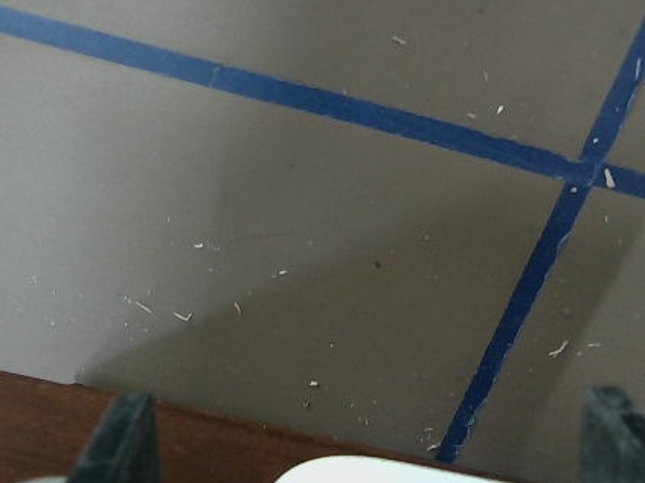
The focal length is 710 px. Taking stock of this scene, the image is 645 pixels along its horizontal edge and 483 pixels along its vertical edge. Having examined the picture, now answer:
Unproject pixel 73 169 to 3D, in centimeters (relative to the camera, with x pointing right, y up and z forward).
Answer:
(-9.8, 2.8, 28.0)

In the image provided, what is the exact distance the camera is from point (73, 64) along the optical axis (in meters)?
0.26

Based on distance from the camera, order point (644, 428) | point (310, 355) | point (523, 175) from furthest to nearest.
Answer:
point (310, 355) > point (523, 175) > point (644, 428)

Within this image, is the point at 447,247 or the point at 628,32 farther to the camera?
the point at 447,247

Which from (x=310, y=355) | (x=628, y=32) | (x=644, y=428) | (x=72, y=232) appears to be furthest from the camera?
(x=310, y=355)

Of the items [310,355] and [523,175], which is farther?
[310,355]

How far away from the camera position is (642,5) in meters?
0.23

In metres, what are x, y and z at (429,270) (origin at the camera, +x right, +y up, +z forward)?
(0.043, -0.012, 0.288)

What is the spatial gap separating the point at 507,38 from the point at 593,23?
0.093ft

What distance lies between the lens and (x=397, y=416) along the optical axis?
32.8cm

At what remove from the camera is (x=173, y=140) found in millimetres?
270

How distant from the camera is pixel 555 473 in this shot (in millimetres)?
337

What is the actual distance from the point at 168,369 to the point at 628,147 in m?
0.21

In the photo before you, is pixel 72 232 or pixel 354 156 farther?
pixel 72 232

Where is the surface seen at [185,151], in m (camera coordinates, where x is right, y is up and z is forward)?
(-0.053, 0.035, 0.272)

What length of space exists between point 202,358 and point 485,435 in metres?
0.13

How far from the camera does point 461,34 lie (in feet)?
0.79

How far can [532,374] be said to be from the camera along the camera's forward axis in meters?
0.31

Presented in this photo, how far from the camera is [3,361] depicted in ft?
1.09

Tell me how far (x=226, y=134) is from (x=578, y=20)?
0.13 metres

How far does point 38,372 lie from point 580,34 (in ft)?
0.90

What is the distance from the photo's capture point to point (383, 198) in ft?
0.90

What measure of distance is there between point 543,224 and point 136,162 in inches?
6.26
